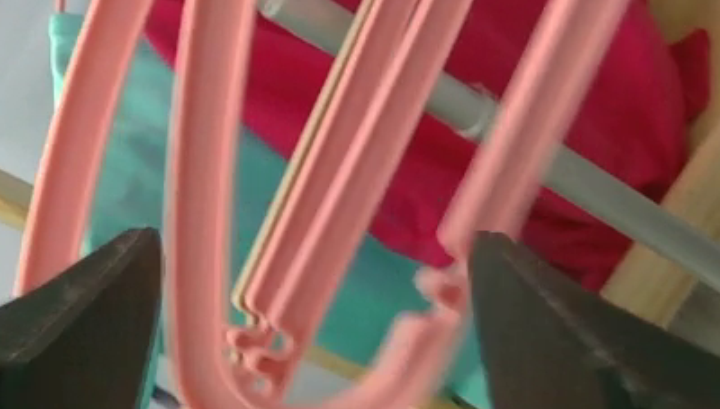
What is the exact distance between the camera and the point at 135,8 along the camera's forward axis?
221mm

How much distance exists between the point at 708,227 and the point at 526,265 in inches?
18.47

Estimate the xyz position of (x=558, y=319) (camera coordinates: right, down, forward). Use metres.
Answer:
(0.024, 0.014, 0.098)

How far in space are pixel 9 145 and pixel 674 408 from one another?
63.3cm

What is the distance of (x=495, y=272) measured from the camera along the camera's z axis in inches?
5.16

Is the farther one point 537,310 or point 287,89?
point 287,89

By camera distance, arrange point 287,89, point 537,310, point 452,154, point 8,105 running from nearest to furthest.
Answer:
point 537,310
point 287,89
point 452,154
point 8,105

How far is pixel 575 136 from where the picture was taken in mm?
547

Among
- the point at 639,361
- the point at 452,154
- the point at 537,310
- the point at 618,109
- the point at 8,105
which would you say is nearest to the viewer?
the point at 639,361

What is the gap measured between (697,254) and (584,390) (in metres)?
0.391

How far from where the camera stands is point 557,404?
0.099 metres

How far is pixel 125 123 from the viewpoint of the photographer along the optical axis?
1.221ft

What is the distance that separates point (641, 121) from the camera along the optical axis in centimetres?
56.7

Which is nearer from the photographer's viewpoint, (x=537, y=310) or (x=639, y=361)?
(x=639, y=361)

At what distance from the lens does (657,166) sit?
572mm

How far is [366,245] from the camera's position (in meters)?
0.440

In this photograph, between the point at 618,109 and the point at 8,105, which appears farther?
the point at 8,105

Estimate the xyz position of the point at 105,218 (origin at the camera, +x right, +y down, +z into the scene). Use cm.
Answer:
(-11.3, 0.6, 34.1)

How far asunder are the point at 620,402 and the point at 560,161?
0.337 m

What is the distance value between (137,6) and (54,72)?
0.611 ft

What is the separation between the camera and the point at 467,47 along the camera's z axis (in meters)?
0.499

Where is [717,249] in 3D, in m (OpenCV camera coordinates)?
(0.201, 0.025, 0.448)

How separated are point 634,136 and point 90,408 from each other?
52.2 centimetres
